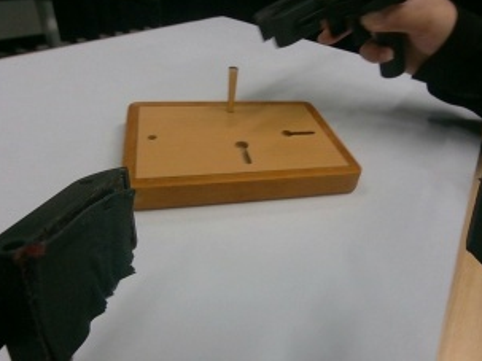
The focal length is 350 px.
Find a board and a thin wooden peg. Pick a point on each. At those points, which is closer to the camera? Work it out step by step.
Board: at (234, 153), depth ~ 25.8 cm
Thin wooden peg: at (231, 89), depth ~ 29.6 cm
Compare the depths: 25.8 < 29.6
Answer: board
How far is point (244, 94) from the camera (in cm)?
39.5
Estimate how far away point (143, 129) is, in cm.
26.8
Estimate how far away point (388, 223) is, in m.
0.247
